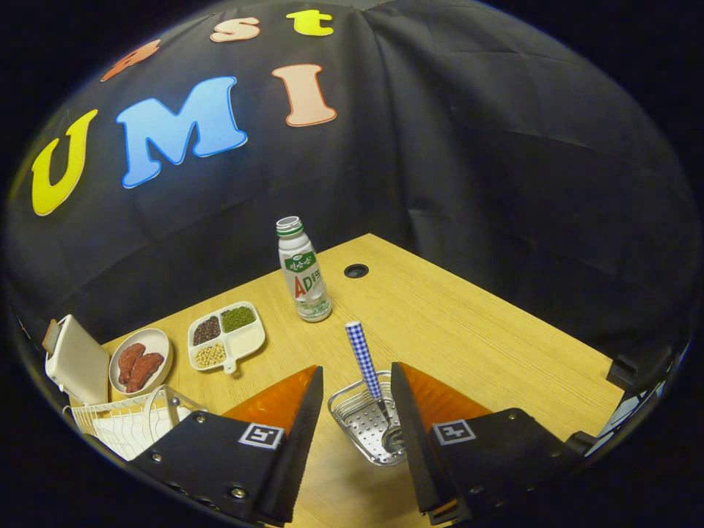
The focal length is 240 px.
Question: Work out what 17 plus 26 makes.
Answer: 43

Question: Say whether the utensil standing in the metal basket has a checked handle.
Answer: Yes, its handle has a blue and white checked pattern.

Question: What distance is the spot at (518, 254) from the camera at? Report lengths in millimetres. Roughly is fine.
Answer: 627

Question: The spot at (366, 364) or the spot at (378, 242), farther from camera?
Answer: spot at (378, 242)

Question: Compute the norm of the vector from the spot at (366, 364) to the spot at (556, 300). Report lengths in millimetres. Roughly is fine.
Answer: 760

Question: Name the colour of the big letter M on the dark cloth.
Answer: Blue

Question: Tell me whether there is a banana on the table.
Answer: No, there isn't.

